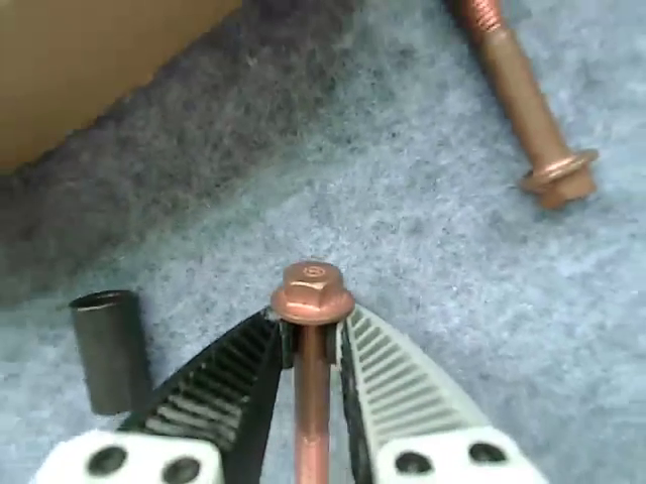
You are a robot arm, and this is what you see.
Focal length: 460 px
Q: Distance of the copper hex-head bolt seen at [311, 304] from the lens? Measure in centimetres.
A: 11 cm.
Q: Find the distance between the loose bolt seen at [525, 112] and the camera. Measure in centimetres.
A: 12 cm.
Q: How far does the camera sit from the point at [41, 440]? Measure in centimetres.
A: 15 cm.
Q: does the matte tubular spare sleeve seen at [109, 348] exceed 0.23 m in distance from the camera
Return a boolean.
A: False
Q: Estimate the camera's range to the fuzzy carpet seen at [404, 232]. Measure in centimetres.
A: 13 cm.
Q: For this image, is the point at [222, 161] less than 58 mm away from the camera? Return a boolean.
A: False
